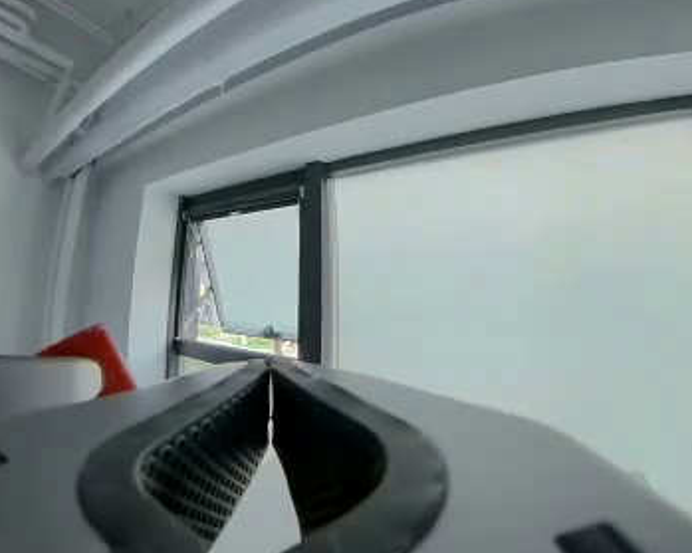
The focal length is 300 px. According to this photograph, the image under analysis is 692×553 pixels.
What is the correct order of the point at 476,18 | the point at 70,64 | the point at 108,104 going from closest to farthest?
the point at 476,18
the point at 108,104
the point at 70,64

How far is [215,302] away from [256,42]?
56.64 inches

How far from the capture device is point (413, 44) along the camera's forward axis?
81.1cm

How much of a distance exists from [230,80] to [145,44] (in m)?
0.368

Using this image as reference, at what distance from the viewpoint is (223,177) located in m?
1.293

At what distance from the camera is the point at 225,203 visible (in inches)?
55.88

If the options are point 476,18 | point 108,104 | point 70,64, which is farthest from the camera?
point 70,64

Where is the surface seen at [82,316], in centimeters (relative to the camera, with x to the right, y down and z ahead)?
(-169.8, 35.3, 152.7)

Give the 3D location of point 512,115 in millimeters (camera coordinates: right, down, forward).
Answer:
(600, -513, 920)

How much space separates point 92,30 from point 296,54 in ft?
6.850

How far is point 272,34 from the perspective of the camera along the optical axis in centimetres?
68.1

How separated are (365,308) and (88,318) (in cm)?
170.3

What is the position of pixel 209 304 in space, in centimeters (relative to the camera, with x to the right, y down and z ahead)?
(-80.2, 19.0, 168.4)

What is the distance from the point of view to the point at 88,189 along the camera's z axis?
1468 millimetres

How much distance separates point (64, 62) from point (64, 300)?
1.690 m

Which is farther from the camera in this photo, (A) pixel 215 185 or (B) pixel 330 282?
(A) pixel 215 185

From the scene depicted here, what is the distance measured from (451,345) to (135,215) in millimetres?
1601

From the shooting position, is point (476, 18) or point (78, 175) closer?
point (476, 18)

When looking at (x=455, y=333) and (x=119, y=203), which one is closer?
(x=455, y=333)

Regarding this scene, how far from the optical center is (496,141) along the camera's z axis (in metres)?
1.010

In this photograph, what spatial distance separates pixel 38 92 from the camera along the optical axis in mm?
1189

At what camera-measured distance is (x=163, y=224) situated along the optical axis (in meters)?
1.431

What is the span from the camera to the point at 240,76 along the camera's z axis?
0.912 m
